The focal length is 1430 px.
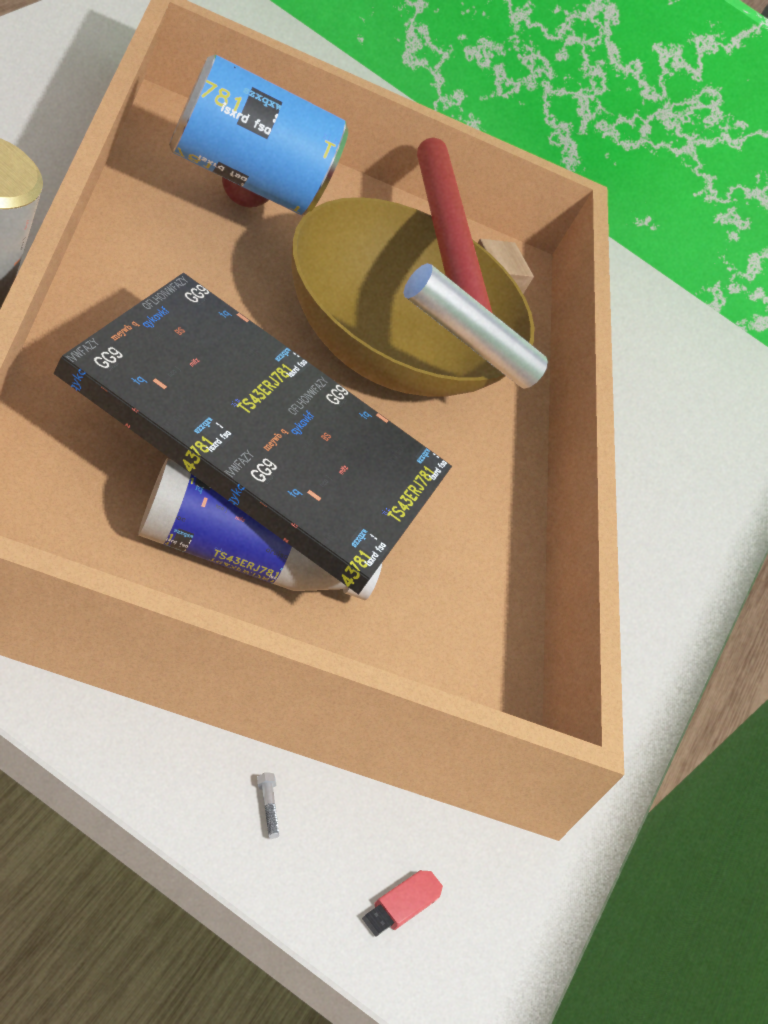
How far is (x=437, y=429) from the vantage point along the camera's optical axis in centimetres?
102.0

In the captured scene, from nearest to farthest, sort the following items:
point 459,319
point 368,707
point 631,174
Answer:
point 368,707 → point 459,319 → point 631,174

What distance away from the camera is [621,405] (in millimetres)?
1138

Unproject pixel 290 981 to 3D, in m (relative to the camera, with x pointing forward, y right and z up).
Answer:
(0.724, -0.047, -0.238)

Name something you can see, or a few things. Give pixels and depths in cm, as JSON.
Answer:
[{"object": "bolt", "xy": [269, 802], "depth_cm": 75.4}, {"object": "bowl", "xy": [370, 302], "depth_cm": 108.0}]

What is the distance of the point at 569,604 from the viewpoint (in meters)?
0.905

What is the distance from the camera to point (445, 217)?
1.046m

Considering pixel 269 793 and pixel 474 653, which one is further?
pixel 474 653

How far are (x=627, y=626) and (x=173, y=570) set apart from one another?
0.321 meters

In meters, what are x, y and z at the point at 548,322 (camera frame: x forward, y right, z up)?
(1.168, 0.134, 0.155)

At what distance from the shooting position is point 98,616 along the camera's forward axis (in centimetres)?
72.5

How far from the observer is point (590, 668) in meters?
0.836

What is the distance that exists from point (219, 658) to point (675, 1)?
28.84 inches

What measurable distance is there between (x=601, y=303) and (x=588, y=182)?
0.166 metres

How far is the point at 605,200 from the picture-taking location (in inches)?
46.78

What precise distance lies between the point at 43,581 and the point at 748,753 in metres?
0.932

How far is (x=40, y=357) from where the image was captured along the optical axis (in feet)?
2.974

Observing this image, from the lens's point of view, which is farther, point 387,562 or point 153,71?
point 153,71
